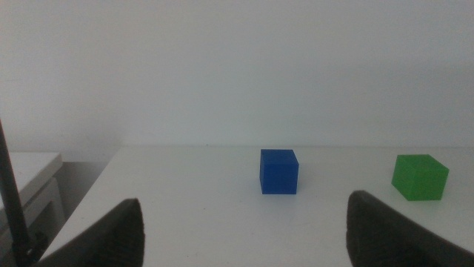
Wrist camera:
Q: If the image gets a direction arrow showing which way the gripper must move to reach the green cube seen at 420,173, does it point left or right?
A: right
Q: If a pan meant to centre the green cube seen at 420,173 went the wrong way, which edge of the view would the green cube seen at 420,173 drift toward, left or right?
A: right
